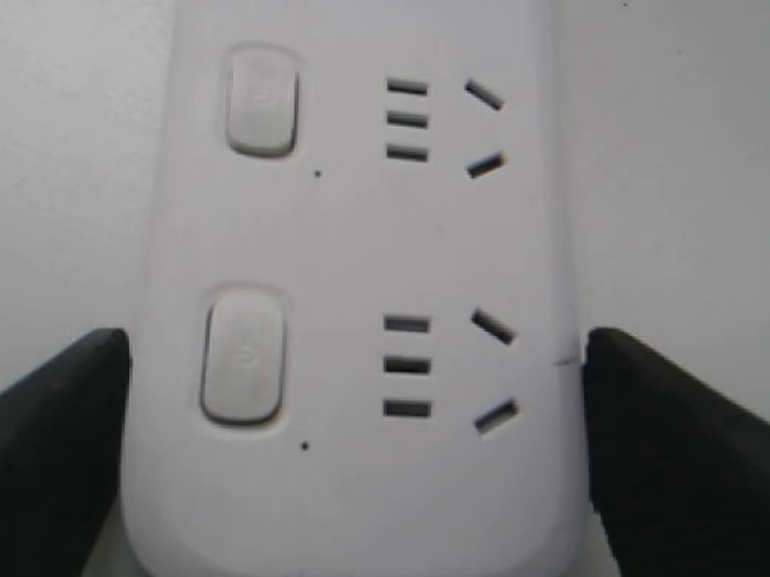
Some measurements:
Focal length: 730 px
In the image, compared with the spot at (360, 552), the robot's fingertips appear higher.
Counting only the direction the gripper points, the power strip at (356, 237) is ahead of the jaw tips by 0.7cm.
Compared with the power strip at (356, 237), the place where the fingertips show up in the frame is lower.
